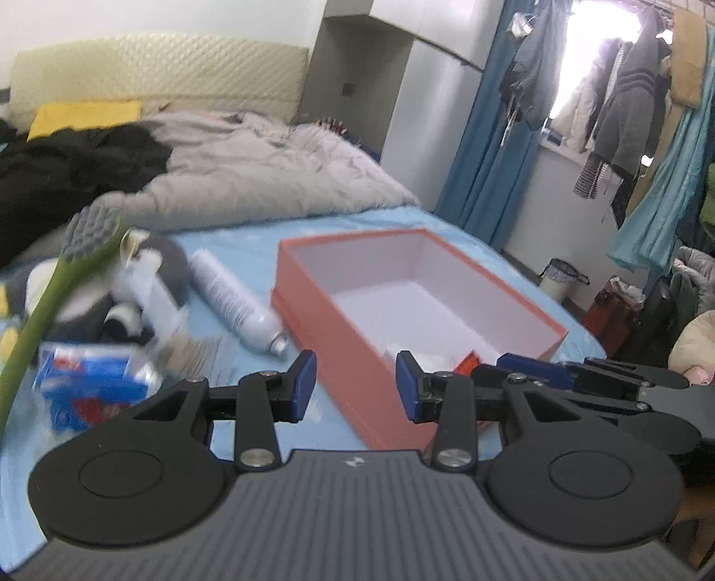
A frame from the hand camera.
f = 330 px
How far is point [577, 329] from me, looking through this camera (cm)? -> Somewhere near 71.1 cm.
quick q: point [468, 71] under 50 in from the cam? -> No
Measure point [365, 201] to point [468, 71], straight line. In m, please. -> Close to 1.802 m.
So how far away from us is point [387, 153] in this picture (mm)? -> Looks like 2050 mm.
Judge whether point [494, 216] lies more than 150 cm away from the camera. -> Yes
